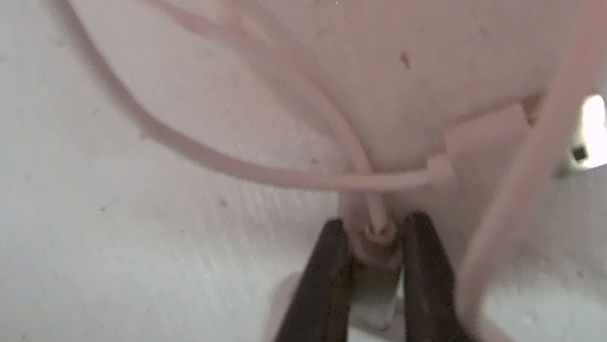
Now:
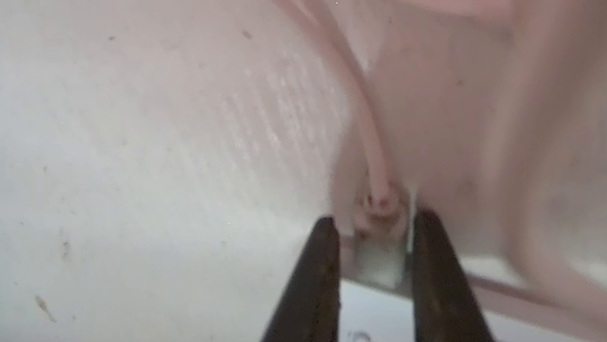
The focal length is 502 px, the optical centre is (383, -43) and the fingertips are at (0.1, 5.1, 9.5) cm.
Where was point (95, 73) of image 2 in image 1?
[83, 240]
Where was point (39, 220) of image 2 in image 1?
out of view
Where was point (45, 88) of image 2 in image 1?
[35, 256]
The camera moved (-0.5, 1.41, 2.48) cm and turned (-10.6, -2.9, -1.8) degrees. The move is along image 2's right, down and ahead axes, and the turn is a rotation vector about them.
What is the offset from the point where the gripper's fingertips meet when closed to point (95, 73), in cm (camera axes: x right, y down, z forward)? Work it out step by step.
In image 1: (83, 240)
Lens distortion: small, but non-square pixels can throw off triangulation
Estimated depth: about 10.3 cm
Right of the camera: about -5.9 cm
Down from the camera: about 2.2 cm
Offset = (right, down, depth) - fingertips = (-5.9, 2.2, 10.3) - (0.1, 5.1, 9.5) = (-6.0, -2.9, 0.8) cm
Between the fingers? no
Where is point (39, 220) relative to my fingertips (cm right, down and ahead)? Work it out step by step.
In image 1: out of view, so can't triangulate
Estimated depth: about 13.1 cm
Right of the camera: about -9.0 cm
Down from the camera: about 6.4 cm
Offset = (right, down, depth) - fingertips = (-9.0, 6.4, 13.1) - (0.1, 5.1, 9.5) = (-9.1, 1.3, 3.6) cm
Between the fingers? no
